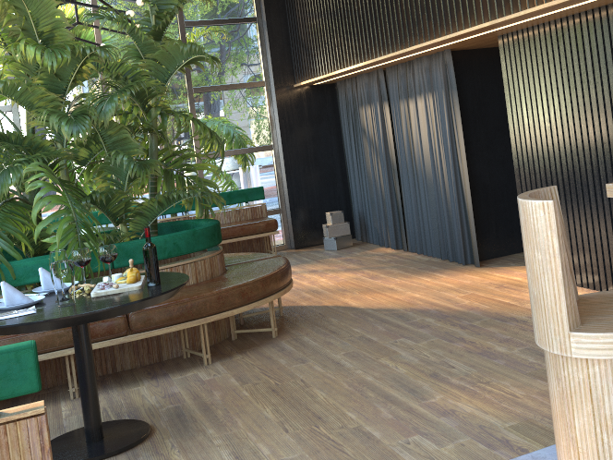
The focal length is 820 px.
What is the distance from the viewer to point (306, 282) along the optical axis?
8087mm

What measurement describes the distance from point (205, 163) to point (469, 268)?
256 centimetres

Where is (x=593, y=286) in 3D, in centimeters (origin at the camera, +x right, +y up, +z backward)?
(211, -43, -595)

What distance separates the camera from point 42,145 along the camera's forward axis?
6231 millimetres

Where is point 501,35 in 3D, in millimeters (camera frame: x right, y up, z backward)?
(1598, 1590, -6503)

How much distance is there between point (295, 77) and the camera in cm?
1028

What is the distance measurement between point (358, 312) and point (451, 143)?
80.4 inches

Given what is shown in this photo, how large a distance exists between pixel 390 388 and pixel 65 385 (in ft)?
7.57

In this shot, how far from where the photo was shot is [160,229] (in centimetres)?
693

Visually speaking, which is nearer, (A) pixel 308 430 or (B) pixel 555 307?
(B) pixel 555 307

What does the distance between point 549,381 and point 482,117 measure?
210 inches

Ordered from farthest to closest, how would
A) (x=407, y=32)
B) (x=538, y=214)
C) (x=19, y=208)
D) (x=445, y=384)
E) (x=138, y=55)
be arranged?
(x=407, y=32) > (x=138, y=55) > (x=19, y=208) > (x=445, y=384) > (x=538, y=214)

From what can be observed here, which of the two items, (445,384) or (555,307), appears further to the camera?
(445,384)

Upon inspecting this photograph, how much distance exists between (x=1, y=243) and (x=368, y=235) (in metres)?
5.17

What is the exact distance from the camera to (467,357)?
4.84 m

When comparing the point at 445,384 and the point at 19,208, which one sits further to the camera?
the point at 19,208

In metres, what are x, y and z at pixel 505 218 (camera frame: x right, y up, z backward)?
(1.92, 0.10, -7.83)

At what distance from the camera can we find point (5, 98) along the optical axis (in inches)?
259

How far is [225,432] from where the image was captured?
4.28 m

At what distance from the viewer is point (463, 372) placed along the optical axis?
457cm

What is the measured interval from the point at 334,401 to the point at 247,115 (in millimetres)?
6429

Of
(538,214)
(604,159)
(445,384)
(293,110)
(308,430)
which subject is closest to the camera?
(538,214)

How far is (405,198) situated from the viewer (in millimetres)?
8788
